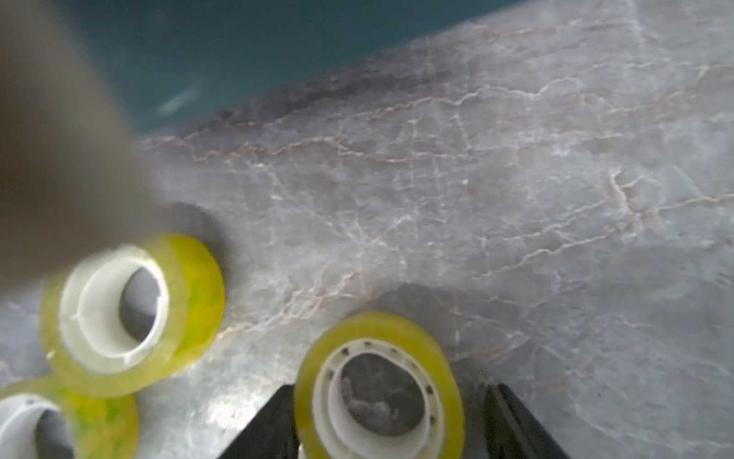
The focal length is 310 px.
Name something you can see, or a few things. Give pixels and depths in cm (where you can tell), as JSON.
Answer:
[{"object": "yellow-green see-through tape roll", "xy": [376, 331]}, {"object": "grey worktop", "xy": [566, 200], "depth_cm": 9.9}]

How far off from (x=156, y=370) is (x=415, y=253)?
85 mm

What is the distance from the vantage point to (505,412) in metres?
0.078

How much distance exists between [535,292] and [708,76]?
93 millimetres

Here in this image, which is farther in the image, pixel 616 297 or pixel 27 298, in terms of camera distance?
pixel 27 298

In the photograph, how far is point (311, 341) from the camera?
0.105m

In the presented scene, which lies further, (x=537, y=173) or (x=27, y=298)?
(x=27, y=298)

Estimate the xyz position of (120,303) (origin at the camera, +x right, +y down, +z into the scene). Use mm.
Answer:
(-87, 25, 116)

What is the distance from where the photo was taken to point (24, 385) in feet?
0.329

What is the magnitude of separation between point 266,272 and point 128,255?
0.137ft

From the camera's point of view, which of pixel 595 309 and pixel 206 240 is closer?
pixel 595 309

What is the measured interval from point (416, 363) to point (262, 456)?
0.043 meters

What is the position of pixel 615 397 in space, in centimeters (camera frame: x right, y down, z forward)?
(7.8, 4.9, 9.0)

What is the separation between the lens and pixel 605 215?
0.097 meters

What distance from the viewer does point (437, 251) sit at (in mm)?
103

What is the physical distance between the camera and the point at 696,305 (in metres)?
0.089

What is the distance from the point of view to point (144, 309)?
0.377ft

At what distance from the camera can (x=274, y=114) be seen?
0.385 feet
